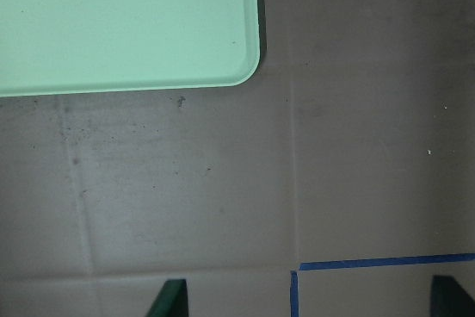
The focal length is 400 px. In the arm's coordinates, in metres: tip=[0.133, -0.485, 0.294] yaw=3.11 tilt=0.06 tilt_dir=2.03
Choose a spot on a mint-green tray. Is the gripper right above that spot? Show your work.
Mint-green tray: at (104, 13)
Spot straight below the gripper: (282, 155)
Gap right in the image ≈ -0.180 m
Gap up in the image ≈ 0.154 m
Image right, in the arm's axes = (cos(yaw), sin(yaw)) = (cos(3.11), sin(3.11)) = (-1.000, 0.032)
Image up, in the arm's axes = (-sin(yaw), cos(yaw)) = (-0.032, -1.000)
Move = gap right * image right + gap up * image up = -0.180 * (-1.000, 0.032) + 0.154 * (-0.032, -1.000) = (0.175, -0.160) m
Goal = tip + move = (0.133, -0.485) + (0.175, -0.160) = (0.308, -0.645) m
Length of the move = sqrt(0.175^2 + (-0.160)^2) = 0.237 m
Lined up (within 0.02 m)? 0.237 >= 0.02, so no
